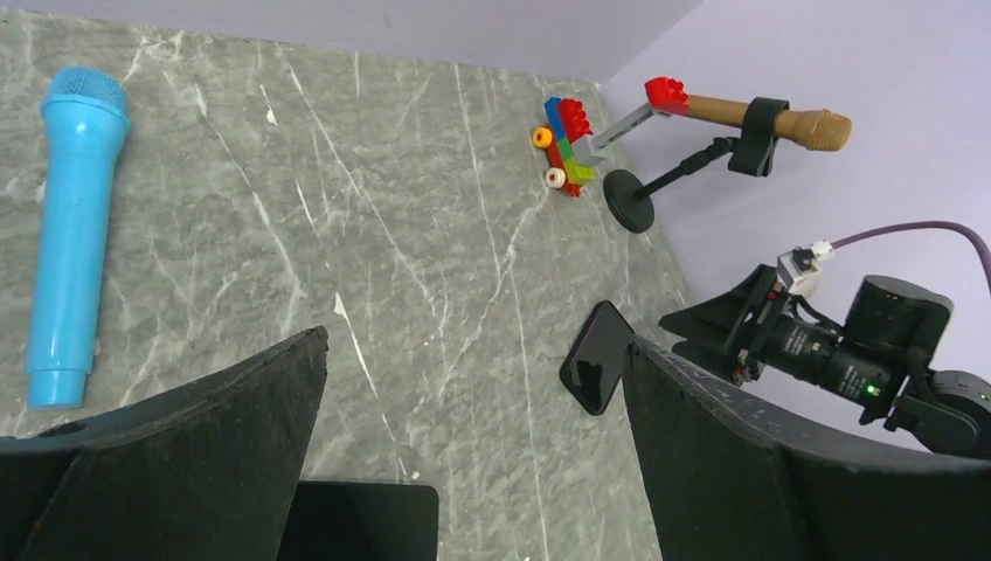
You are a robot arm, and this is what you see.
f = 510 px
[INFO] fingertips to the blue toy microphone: 32.1 cm.
